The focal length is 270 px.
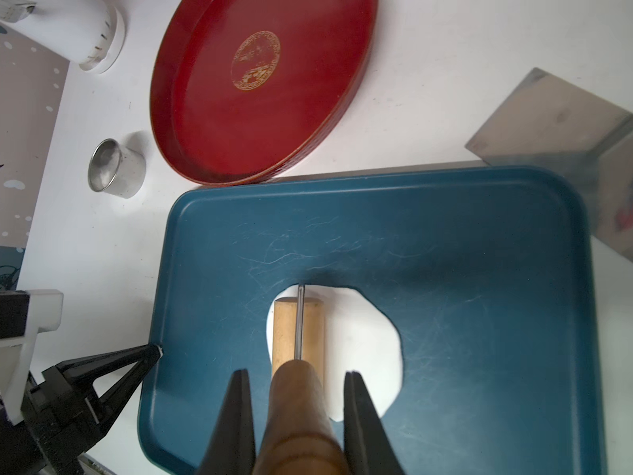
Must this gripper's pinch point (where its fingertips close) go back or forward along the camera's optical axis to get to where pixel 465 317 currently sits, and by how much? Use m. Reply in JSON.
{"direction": "forward", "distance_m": 0.093}

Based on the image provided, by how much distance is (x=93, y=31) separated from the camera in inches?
16.60

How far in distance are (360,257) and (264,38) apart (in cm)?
26.9

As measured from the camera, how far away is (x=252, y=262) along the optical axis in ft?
0.88

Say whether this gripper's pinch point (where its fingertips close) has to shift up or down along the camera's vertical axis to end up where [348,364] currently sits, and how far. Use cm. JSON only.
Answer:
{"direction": "down", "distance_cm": 4.5}

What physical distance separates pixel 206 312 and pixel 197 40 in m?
0.34

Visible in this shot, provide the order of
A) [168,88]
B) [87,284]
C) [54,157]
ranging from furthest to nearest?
[54,157] > [87,284] > [168,88]

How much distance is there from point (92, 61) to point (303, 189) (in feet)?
1.57

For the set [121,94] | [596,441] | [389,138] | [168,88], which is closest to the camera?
[596,441]

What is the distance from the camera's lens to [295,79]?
0.928 feet

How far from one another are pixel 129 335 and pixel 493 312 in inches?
15.48

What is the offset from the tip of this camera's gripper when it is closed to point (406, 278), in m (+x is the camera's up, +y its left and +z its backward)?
(0.020, -0.069, -0.113)

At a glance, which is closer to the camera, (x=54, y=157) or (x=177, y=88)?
(x=177, y=88)

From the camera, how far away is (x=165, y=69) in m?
0.36

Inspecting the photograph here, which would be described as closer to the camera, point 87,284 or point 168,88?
point 168,88

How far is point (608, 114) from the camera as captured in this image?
17.4 cm

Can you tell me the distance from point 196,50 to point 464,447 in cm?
49.1

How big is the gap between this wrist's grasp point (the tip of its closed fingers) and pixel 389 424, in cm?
14.0

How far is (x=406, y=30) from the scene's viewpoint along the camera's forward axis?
24.3cm

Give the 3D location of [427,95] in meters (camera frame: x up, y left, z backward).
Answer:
(0.113, -0.096, -0.226)

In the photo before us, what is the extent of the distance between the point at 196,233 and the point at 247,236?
74mm

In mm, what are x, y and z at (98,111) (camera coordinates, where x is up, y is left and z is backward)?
(201, 372, -455)

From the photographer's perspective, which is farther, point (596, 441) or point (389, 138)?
point (389, 138)

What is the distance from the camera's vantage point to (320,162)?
0.26 meters

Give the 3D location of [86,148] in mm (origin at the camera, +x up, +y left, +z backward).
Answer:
(142, 392, -455)

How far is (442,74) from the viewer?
0.22 m

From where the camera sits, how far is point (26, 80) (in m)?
0.53
